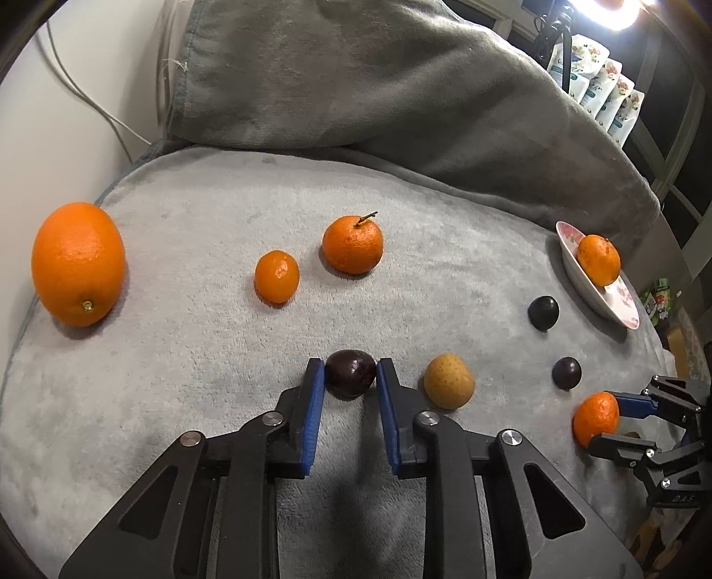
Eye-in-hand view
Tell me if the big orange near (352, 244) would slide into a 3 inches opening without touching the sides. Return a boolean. True
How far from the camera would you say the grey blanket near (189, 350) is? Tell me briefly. Looks like 4.4 inches.
